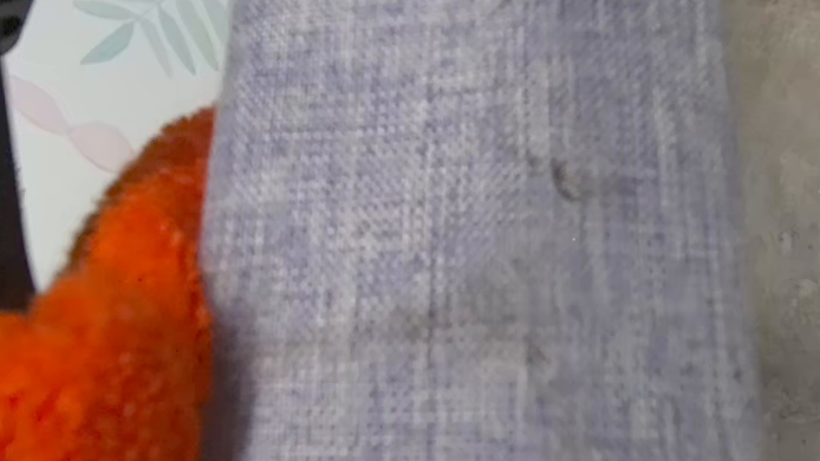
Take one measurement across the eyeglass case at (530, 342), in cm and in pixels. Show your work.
True span ≈ 5.3 cm
Edge pixels: (218, 352), (750, 335)
Apparent span = √((750 - 218)² + (352 - 335)²) = 532 px
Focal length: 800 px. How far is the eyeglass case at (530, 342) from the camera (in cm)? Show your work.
Distance from the camera = focal length · true span / apparent span = 800 · 5.3 / 532 = 8.0 cm
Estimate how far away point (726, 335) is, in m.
0.079
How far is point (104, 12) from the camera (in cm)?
59.7
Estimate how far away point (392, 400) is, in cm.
7.5
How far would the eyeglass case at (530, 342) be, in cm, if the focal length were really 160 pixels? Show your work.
Distance from the camera = focal length · true span / apparent span = 160 · 5.3 / 532 = 1.6 cm
